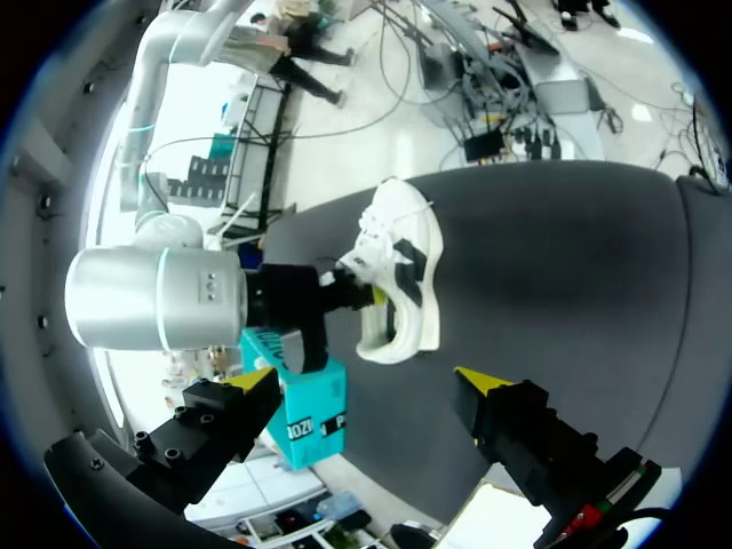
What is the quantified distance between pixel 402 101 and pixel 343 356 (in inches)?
64.31

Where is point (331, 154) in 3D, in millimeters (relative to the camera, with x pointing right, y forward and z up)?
(-319, 1939, 1123)

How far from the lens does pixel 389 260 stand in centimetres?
32.3

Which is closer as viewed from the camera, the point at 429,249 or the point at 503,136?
the point at 429,249

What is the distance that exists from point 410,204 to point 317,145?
225.2 centimetres

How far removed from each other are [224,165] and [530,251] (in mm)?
2972

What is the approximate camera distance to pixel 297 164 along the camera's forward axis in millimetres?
2446

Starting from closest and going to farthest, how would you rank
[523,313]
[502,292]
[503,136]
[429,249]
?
[523,313]
[502,292]
[429,249]
[503,136]

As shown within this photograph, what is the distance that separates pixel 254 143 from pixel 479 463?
12.490 feet

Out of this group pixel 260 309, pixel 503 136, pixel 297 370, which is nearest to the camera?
pixel 260 309

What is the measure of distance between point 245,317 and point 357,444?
501 millimetres

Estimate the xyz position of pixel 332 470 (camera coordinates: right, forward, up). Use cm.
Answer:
(-38.2, 204.5, -209.9)

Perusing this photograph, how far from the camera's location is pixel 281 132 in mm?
2933

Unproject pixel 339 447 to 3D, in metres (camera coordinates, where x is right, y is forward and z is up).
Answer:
(-0.077, 0.549, -0.461)

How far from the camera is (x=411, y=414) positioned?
39.9cm

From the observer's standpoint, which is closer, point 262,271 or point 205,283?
point 205,283

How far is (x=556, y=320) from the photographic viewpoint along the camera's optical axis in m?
0.230

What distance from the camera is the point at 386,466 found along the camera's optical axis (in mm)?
442

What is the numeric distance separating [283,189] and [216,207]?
0.870m

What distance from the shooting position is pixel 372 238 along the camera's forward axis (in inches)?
13.26

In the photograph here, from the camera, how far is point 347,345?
53.6 centimetres

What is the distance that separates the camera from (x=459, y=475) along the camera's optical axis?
0.307 metres
